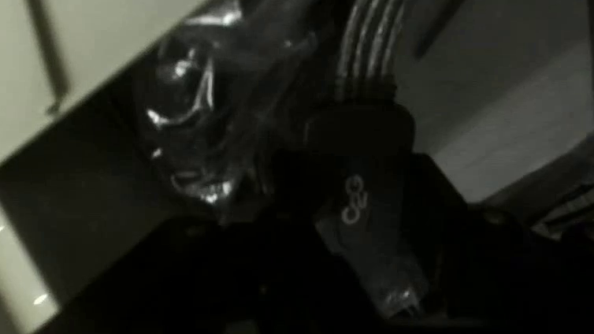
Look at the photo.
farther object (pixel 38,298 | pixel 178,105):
pixel 178,105
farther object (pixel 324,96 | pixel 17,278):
pixel 324,96
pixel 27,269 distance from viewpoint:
12.3cm
